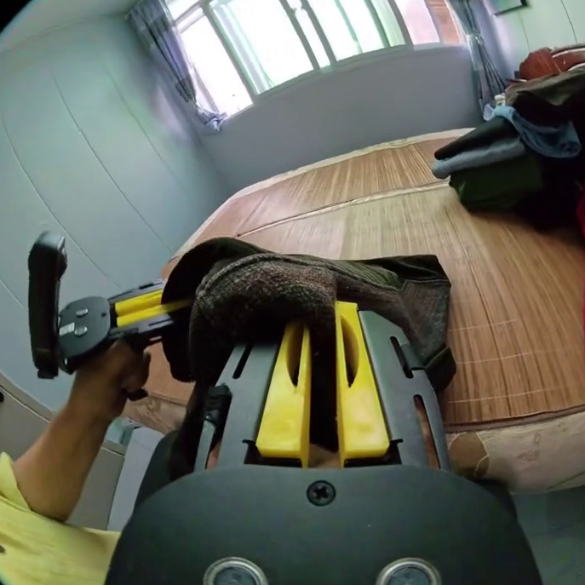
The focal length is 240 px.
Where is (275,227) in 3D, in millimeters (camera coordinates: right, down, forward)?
(-63, -230, 832)

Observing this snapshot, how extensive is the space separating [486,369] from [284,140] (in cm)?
223.8

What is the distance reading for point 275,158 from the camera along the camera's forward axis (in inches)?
80.40

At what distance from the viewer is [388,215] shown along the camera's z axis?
1.919 ft

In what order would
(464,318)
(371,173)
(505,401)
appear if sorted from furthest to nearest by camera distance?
(371,173)
(464,318)
(505,401)

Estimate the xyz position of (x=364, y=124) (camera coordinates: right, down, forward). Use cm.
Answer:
(53.5, -137.3, 159.9)

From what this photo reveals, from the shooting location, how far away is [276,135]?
188.2 centimetres

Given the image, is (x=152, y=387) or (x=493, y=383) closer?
(x=493, y=383)

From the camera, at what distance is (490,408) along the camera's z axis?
19.9 centimetres

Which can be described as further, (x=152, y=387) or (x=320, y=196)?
(x=320, y=196)

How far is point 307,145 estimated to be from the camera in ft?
6.137

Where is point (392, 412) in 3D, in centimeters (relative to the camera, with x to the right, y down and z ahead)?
(2.9, 3.6, 6.1)

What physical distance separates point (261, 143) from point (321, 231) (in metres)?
1.801

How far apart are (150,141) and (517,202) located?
92.92 inches

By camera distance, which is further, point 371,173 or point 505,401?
point 371,173

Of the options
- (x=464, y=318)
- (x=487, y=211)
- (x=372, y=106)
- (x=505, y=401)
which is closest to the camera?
(x=505, y=401)

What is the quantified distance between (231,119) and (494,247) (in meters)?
2.341

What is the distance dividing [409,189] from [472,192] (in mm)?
226

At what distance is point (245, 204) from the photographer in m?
1.253

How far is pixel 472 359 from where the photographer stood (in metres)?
0.253

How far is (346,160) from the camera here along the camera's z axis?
1.106m

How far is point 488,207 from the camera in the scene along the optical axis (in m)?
0.426

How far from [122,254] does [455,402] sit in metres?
1.950
